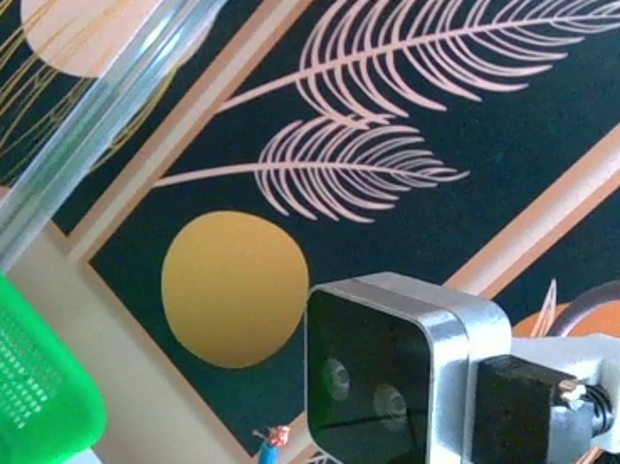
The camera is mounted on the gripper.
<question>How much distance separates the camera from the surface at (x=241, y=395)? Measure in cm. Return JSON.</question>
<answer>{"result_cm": 73.4}</answer>
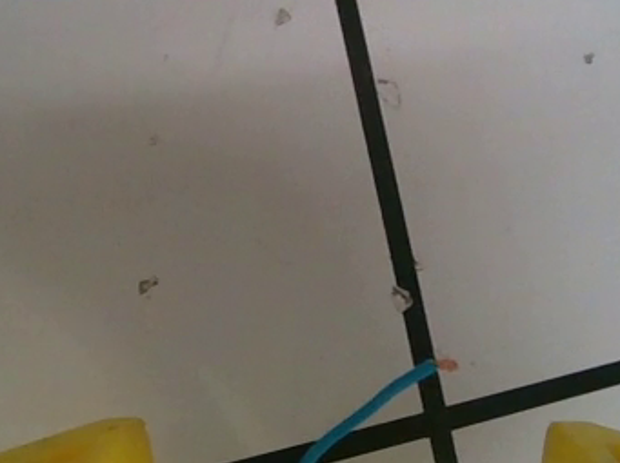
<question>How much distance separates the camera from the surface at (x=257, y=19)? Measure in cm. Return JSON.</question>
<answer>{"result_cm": 12.2}</answer>
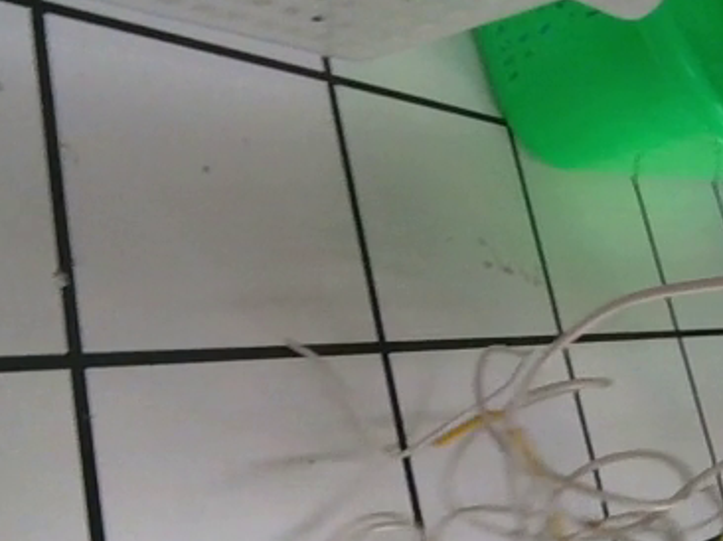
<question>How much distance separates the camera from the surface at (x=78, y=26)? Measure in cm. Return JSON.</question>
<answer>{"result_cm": 22.9}</answer>
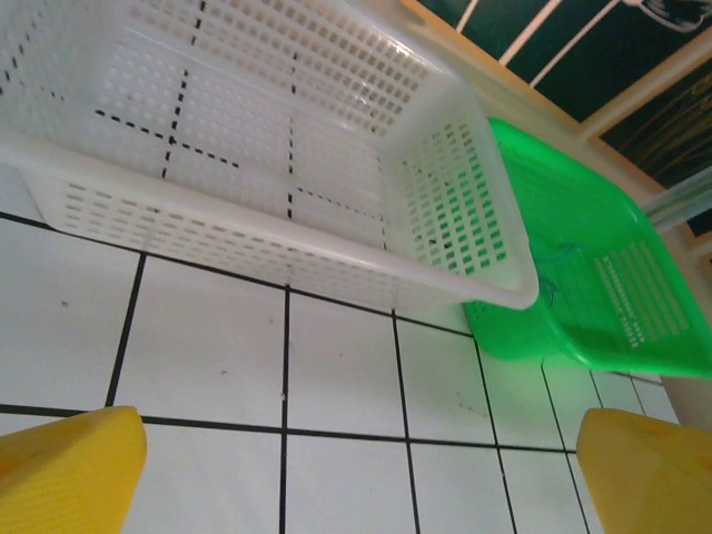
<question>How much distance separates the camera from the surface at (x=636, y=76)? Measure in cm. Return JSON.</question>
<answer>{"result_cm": 53.1}</answer>
